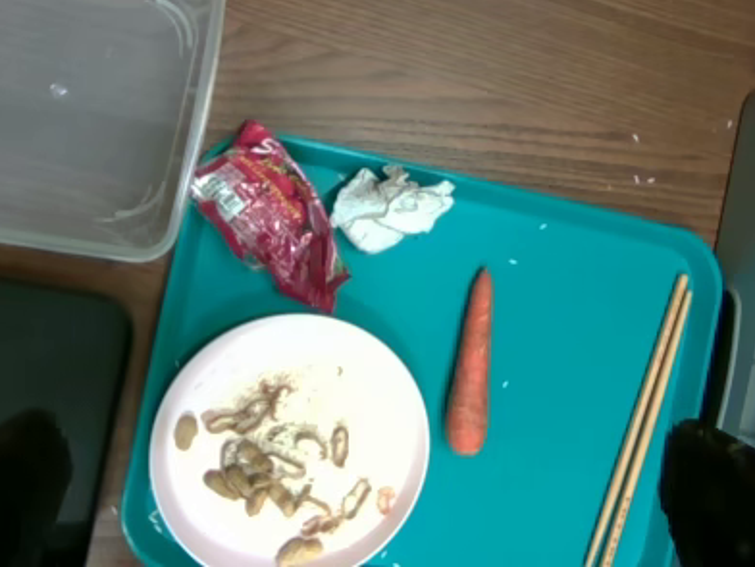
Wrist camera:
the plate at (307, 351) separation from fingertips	13.4 inches
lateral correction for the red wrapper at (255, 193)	left
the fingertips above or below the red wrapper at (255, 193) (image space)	below
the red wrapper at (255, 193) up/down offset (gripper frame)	down: 3.6 inches
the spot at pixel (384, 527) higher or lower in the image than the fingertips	lower
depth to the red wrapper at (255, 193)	16.0 inches
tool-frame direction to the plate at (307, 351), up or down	down
